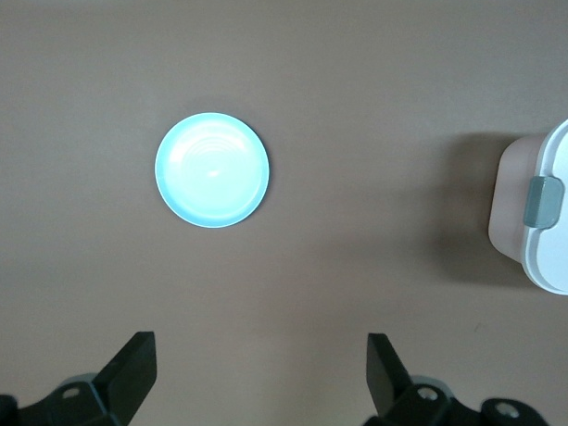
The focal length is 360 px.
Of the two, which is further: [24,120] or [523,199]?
[24,120]

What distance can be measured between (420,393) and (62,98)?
674mm

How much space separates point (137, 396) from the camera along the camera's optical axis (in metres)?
0.131

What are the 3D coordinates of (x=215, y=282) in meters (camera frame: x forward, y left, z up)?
(0.627, 0.120, -0.123)

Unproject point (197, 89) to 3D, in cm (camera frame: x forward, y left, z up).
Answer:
(58.2, 14.0, 20.0)

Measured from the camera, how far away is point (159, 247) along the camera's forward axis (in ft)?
2.033

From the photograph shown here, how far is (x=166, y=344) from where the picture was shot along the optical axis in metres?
0.645

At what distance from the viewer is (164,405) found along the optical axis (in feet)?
2.176

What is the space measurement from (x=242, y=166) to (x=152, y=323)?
1.072ft

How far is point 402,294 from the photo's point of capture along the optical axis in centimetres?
62.6

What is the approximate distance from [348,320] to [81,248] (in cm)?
48.7

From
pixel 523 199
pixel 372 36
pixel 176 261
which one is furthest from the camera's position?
pixel 176 261

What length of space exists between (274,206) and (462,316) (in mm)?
386

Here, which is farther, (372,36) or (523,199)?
(372,36)

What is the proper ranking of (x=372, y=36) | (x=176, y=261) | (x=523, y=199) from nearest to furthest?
(x=523, y=199)
(x=372, y=36)
(x=176, y=261)

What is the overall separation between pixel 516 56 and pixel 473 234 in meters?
0.291

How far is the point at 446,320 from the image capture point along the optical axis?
2.075ft

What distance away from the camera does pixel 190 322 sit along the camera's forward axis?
639 mm

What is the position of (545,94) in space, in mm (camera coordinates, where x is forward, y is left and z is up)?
(575, -419, 190)

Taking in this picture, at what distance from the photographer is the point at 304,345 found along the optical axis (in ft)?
2.107

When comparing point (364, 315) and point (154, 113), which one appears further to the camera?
point (364, 315)

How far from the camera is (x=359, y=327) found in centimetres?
63.6

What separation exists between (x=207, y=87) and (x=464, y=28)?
1.370 ft
